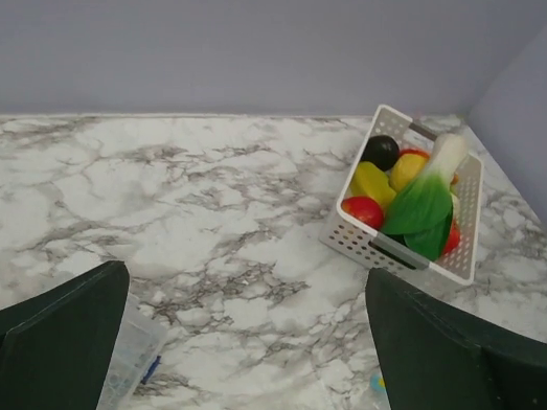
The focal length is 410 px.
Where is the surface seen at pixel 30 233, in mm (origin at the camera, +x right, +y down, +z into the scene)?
(-291, 34, 477)

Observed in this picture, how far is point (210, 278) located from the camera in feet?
1.697

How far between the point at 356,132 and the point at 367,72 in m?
0.109

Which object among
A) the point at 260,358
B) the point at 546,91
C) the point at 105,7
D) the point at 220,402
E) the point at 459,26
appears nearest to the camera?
the point at 220,402

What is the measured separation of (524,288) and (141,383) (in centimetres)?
62.9

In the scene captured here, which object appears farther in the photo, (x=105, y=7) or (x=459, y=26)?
(x=459, y=26)

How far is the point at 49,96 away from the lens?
578 mm

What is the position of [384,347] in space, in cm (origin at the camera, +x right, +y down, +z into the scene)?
(3.4, 4.4, 12.4)

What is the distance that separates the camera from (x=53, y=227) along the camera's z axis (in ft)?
1.610

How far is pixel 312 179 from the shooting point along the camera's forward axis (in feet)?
2.248

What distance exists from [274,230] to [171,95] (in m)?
0.272

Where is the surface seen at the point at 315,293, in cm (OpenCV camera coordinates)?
(5.7, 12.0, 55.4)

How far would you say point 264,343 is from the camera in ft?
1.602

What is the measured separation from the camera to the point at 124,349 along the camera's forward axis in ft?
1.296

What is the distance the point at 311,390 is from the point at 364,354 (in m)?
0.093

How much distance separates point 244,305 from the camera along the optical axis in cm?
51.0

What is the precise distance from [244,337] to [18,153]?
0.386 m

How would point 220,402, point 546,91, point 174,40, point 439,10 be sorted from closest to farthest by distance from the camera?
point 220,402
point 174,40
point 439,10
point 546,91

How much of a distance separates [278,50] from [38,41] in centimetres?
33.7

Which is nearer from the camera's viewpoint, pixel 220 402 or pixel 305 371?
pixel 220 402

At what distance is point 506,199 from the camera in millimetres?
830

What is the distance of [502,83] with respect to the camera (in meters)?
0.906

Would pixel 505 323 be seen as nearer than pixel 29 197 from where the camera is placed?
No
